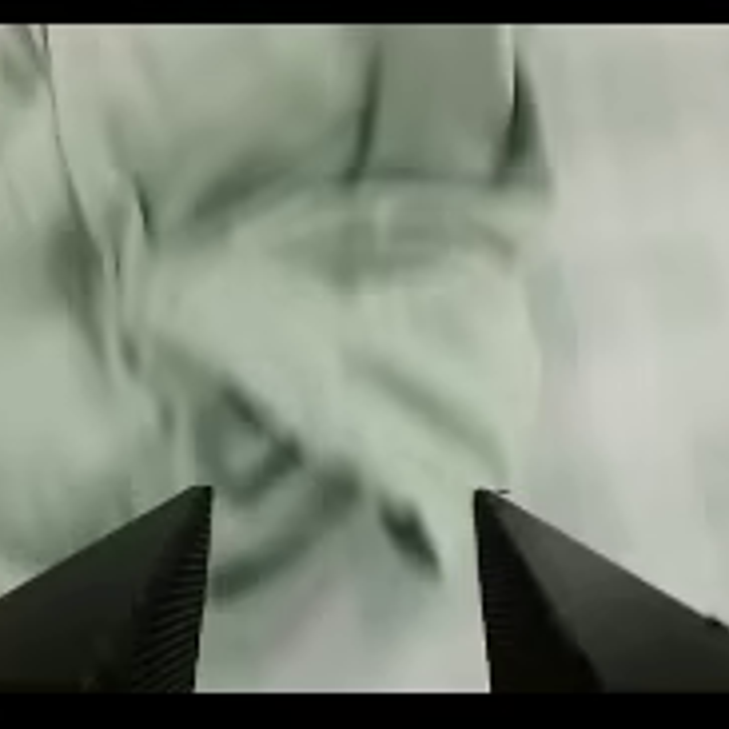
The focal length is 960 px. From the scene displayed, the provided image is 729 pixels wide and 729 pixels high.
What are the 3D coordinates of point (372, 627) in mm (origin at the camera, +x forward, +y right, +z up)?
(347, 3, -96)

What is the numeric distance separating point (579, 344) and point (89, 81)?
0.215 m

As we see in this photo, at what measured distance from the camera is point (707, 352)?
41.2 cm

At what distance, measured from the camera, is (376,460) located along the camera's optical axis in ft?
1.174

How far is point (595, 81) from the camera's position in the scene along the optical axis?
41.5 centimetres

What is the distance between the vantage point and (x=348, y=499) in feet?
1.155

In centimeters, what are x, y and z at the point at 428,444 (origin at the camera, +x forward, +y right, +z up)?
(36.5, 2.4, -3.0)

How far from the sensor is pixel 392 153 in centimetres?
37.9

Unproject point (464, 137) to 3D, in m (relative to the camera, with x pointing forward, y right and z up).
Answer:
(0.390, 0.040, 0.092)

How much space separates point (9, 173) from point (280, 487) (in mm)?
145

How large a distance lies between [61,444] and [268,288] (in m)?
0.093

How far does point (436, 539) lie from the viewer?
36.0 cm

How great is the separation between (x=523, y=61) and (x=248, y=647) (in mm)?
261

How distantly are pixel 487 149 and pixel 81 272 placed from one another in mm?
170

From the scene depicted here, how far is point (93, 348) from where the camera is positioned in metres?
0.334

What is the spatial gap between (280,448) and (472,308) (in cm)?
9.6

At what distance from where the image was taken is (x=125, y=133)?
0.345 meters

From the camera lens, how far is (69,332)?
0.332 metres
